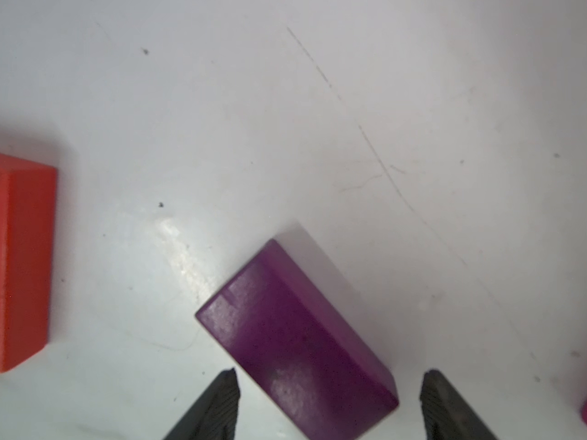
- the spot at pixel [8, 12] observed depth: 0.10 metres
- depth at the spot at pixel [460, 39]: 0.08 metres
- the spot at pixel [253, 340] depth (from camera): 0.09 metres
